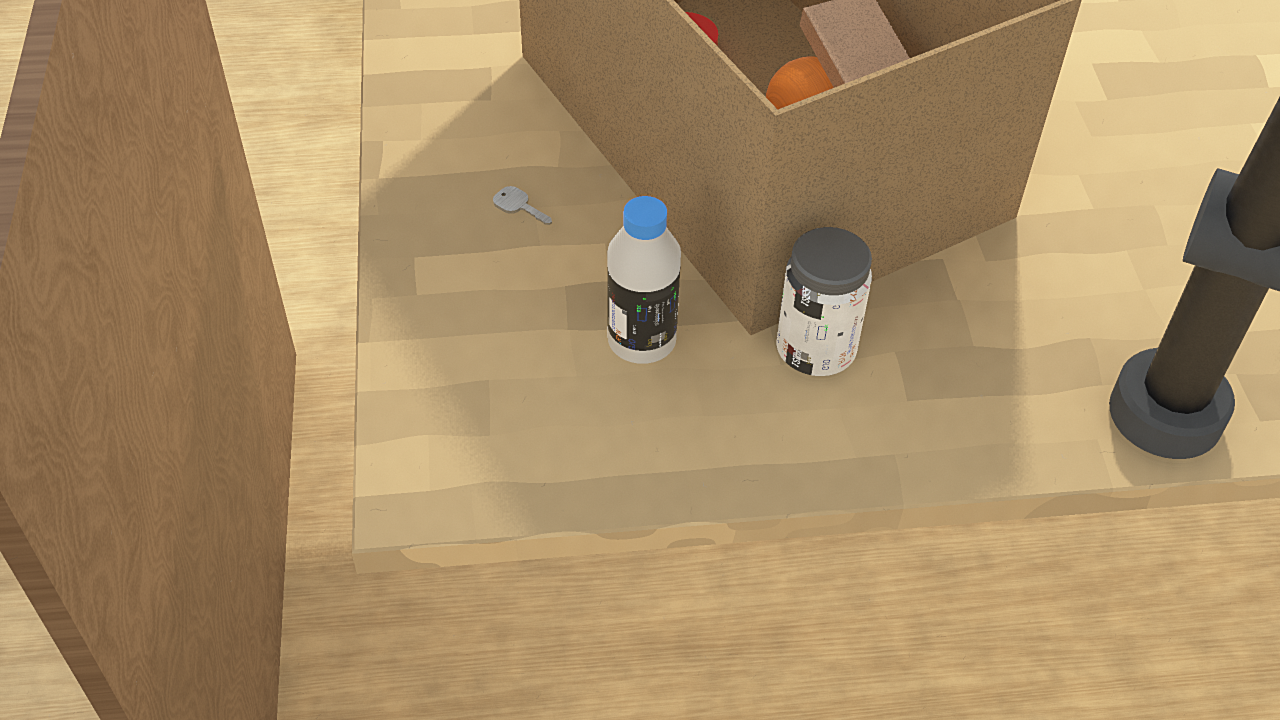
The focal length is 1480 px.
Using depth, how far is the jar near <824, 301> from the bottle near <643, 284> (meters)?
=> 0.127
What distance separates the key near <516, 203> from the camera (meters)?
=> 1.209
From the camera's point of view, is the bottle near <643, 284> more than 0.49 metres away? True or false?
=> True.
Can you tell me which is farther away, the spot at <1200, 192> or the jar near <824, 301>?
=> spot at <1200, 192>
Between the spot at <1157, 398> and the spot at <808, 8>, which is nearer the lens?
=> spot at <1157, 398>
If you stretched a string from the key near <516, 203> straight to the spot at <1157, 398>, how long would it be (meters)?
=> 0.519
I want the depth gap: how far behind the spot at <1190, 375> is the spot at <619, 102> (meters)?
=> 0.166
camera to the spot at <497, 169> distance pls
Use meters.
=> 1.239
